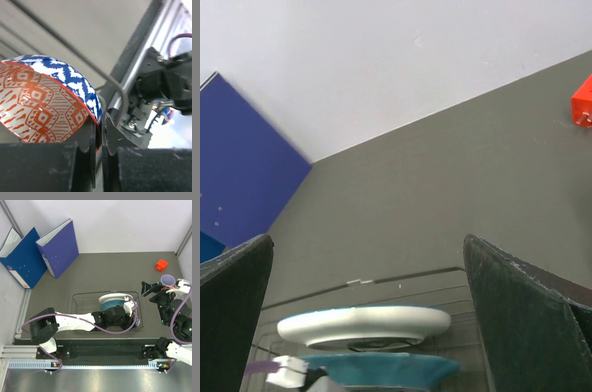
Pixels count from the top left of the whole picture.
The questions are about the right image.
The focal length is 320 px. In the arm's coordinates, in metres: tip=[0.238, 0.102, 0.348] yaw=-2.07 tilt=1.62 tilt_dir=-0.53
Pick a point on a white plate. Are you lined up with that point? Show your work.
White plate: at (363, 325)
Spot straight below the gripper: (516, 390)
Offset right in the image ≈ -0.092 m
Offset up in the image ≈ 0.031 m
Image right, in the arm's axes = (cos(yaw), sin(yaw)) = (cos(-2.07), sin(-2.07)) = (-0.479, -0.878)
Image up, in the arm's axes = (-sin(yaw), cos(yaw)) = (0.878, -0.479)
Move = offset right × image right + offset up × image up = -0.092 × (-0.479, -0.878) + 0.031 × (0.878, -0.479) = (0.071, 0.066) m
New position = tip + move = (0.238, 0.102) + (0.071, 0.066) = (0.309, 0.168) m
Distance to move = √(0.071² + 0.066²) = 0.097 m
Lined up (within 0.02 m)? 0.097 ≥ 0.02, so no
